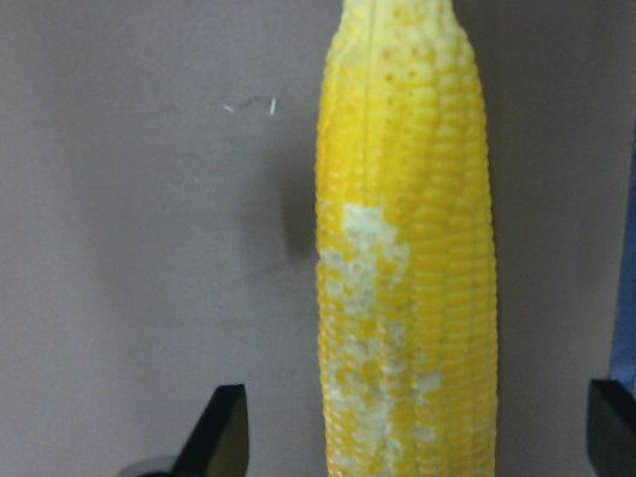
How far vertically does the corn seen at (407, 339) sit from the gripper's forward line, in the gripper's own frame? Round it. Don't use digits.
Up by one inch
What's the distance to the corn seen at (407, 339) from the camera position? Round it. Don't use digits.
Five inches
